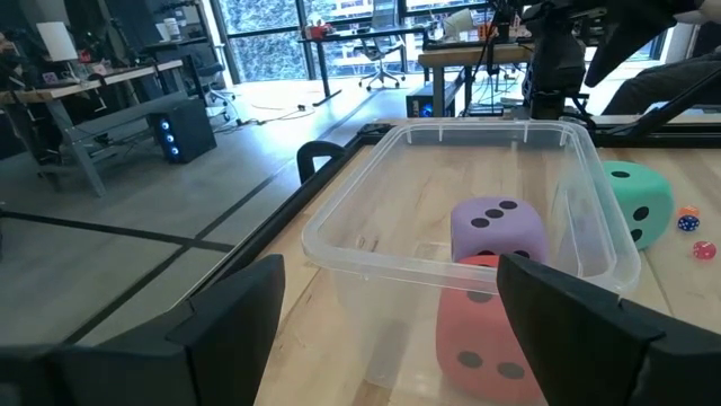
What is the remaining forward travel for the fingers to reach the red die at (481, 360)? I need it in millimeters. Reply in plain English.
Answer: Moving straight along its axis, the tool tip reaches the level of the red die at (481, 360) after 92mm.
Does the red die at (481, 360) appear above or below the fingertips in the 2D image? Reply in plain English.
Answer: In the 2D image, the red die at (481, 360) is below the fingertips.
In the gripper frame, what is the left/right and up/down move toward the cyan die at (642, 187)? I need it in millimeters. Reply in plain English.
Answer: To line the gripper up with the cyan die at (642, 187) in its own frame, it should move 273mm right and 52mm down.
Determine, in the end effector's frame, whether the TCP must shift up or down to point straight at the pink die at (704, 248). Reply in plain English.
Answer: For pointing at the pink die at (704, 248), the required vertical shift in the tool frame is down.
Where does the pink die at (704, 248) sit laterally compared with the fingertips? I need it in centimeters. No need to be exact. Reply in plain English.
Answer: The side offset from the fingertips to the pink die at (704, 248) works out to 35cm right.
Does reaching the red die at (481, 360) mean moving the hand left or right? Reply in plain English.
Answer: With the gripper as reference, the red die at (481, 360) sits to the right.
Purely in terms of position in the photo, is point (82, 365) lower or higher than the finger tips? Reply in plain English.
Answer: In the photo, point (82, 365) appears lower than the finger tips.
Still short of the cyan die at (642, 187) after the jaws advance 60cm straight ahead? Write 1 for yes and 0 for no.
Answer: 0
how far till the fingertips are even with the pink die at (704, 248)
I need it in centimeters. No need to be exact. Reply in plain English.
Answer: Ignoring sideways offset, the pink die at (704, 248) is ahead of the fingertips along the gripper's axis by 24cm.
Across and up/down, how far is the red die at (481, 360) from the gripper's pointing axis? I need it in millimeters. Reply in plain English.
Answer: Aligning the claw with the red die at (481, 360) in the gripper's frame takes 67mm right and 120mm down.
